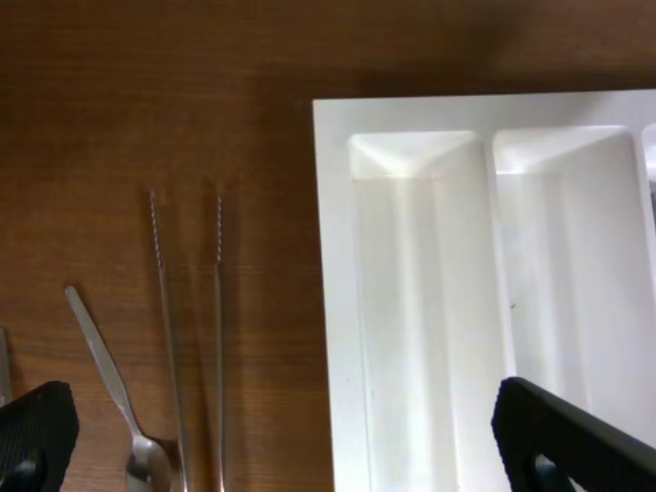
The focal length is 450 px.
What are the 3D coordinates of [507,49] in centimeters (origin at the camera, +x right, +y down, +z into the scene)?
(12.0, -13.2, 30.9)

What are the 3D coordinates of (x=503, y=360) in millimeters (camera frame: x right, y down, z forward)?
(88, 58, 232)

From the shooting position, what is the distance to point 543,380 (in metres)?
0.282

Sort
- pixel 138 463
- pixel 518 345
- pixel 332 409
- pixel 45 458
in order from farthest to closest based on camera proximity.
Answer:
pixel 518 345 > pixel 138 463 > pixel 332 409 > pixel 45 458

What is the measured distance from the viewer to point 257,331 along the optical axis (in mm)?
266

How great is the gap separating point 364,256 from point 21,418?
8.67 inches

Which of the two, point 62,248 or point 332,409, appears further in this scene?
point 62,248

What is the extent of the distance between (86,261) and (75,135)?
0.267 ft

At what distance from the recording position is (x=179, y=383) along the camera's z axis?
257mm

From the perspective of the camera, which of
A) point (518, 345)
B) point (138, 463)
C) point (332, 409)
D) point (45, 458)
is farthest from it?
point (518, 345)

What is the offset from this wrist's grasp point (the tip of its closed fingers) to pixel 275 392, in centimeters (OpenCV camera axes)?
(-2.2, 5.4, 16.8)

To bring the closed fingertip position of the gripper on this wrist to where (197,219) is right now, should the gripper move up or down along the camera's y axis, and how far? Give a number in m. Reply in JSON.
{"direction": "up", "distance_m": 0.051}

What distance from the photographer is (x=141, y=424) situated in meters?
0.251

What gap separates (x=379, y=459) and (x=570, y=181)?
8.20 inches

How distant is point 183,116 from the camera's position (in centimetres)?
27.8

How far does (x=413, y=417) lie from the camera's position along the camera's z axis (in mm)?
269

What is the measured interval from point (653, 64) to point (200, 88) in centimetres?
30.6

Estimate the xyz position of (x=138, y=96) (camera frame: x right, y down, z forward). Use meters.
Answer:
(-0.122, -0.097, 0.276)

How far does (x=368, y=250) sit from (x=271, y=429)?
4.81 inches

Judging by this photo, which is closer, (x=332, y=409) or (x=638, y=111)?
(x=332, y=409)

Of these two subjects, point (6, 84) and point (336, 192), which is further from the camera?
point (6, 84)

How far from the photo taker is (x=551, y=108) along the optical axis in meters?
0.250

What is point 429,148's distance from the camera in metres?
0.256

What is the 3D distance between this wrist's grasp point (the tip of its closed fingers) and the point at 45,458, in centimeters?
4.7

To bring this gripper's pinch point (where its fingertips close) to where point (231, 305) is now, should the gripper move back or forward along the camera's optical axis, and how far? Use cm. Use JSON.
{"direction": "forward", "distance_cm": 17.1}

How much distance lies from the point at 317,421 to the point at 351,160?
0.154 meters

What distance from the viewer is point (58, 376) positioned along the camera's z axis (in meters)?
0.249
